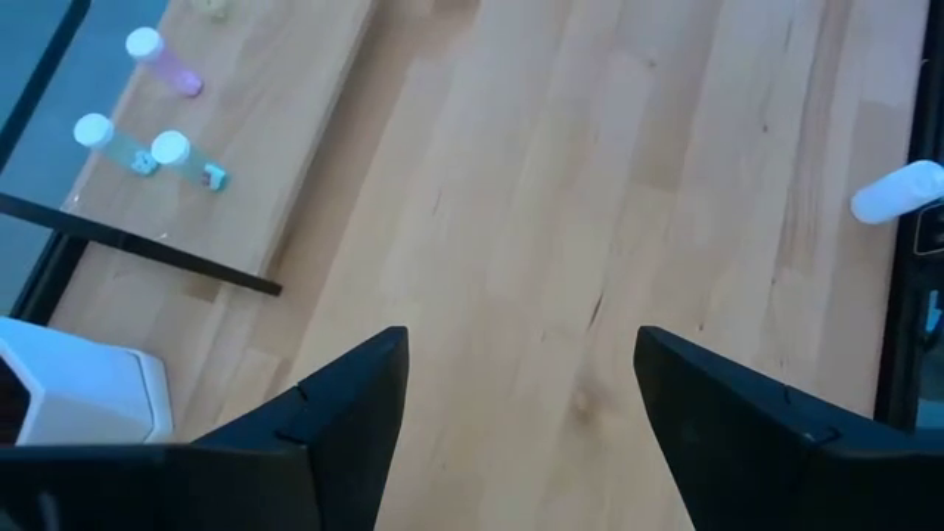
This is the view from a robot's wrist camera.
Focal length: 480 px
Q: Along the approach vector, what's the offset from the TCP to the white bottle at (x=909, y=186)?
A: About 268 mm.
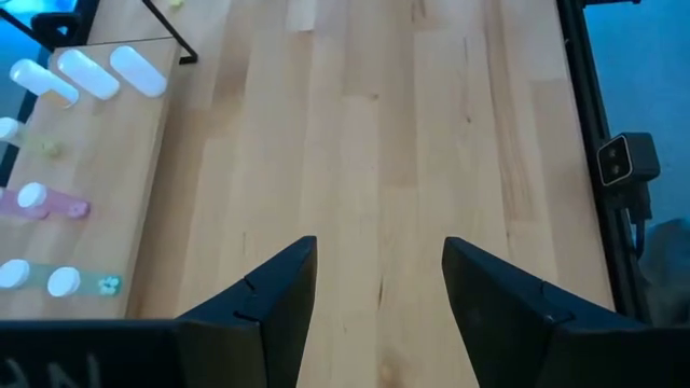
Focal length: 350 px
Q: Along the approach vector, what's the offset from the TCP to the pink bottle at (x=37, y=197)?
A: About 233 mm.
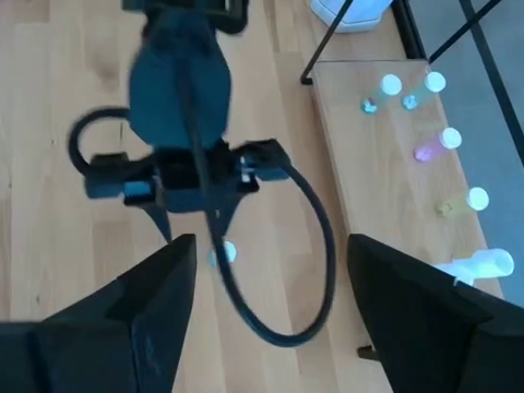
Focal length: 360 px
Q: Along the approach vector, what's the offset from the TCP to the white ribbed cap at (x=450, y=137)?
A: About 345 mm.
